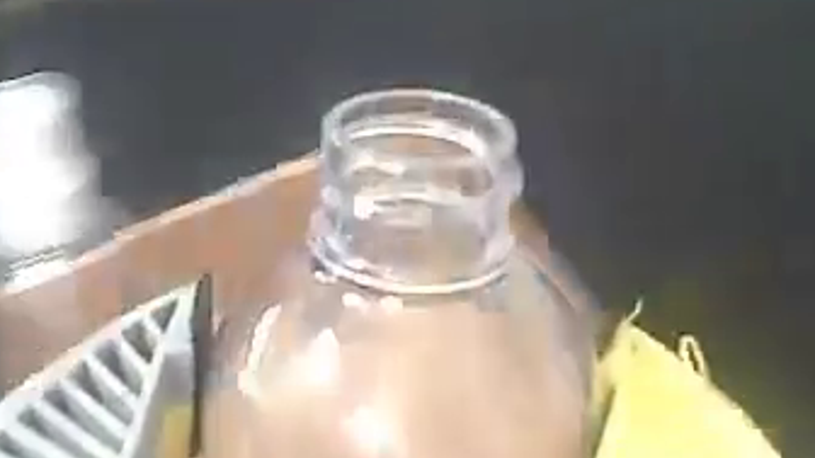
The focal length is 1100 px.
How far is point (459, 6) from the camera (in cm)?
50.4
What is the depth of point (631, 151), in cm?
43.5
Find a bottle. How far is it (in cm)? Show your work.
Pixel: (399, 420)
Edge pixels: (209, 394), (588, 394)
Apparent span = 588 − 209 = 379 px
Real span ≈ 3.8 cm
Distance = focal length × real span ÷ apparent span = 1100 × 3.8 ÷ 379 = 11.0 cm
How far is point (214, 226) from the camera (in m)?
0.349
